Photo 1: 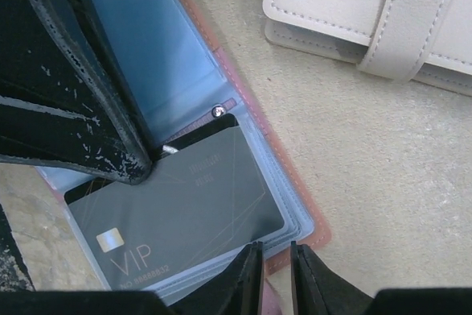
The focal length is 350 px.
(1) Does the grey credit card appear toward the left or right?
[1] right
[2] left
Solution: [2] left
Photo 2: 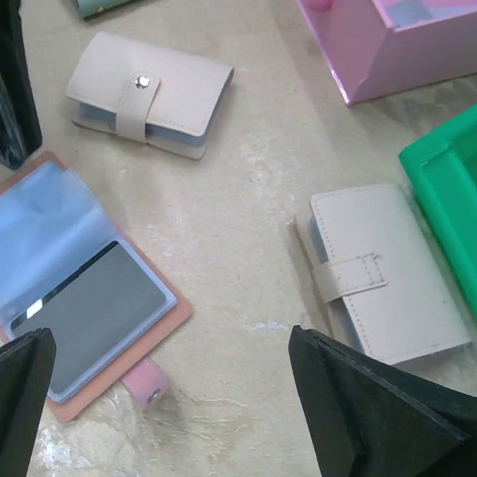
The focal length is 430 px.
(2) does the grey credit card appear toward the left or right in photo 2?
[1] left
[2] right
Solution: [1] left
